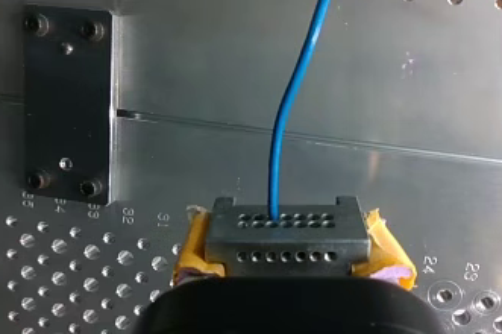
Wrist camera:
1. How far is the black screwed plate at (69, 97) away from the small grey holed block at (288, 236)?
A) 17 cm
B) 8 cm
A) 17 cm
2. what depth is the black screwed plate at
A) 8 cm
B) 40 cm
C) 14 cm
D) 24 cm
D) 24 cm
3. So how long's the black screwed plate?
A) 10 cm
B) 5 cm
A) 10 cm
